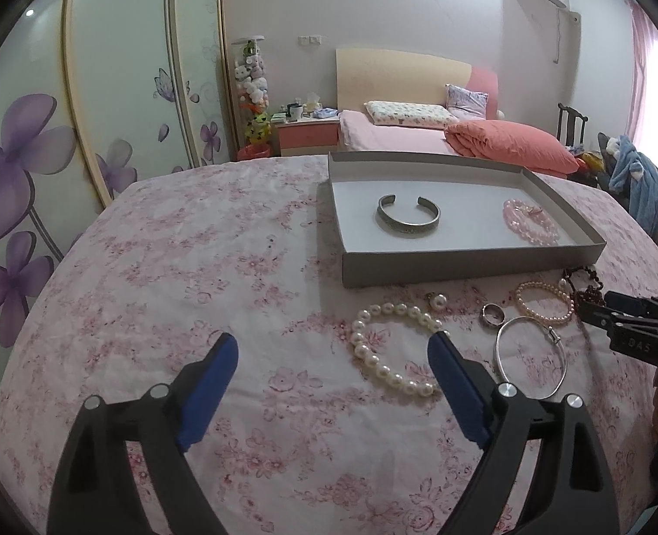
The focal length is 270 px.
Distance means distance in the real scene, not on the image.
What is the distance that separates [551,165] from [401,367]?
59.67 inches

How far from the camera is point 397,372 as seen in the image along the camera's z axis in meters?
0.151

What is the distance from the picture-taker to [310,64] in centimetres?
167.5

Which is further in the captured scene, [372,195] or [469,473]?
[372,195]

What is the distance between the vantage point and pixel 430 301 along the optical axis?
0.185 metres

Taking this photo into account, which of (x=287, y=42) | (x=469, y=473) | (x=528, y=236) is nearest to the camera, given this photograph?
(x=469, y=473)

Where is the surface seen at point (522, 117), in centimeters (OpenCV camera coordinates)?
(198.1, -154.4, 188.1)

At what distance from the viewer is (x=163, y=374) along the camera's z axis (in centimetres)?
14.8

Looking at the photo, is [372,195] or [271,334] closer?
[271,334]

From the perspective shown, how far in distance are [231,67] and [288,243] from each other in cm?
213.6

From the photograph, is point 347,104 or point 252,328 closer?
point 252,328

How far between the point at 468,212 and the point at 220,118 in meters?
1.991

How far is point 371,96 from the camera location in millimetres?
1816

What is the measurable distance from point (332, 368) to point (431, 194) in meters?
0.250

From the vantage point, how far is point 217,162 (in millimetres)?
1696

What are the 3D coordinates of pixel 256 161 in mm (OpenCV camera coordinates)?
(-120, -174, 406)

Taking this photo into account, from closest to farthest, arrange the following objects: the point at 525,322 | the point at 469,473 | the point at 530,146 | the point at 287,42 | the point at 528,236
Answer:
the point at 469,473, the point at 525,322, the point at 528,236, the point at 530,146, the point at 287,42

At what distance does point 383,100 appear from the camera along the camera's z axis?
1.839m

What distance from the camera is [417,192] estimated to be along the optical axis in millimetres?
311

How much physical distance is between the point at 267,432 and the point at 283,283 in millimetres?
114

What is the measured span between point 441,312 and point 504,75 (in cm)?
282.1

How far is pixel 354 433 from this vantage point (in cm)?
12.5

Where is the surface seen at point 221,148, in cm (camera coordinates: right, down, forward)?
(-81.0, -88.9, 174.9)
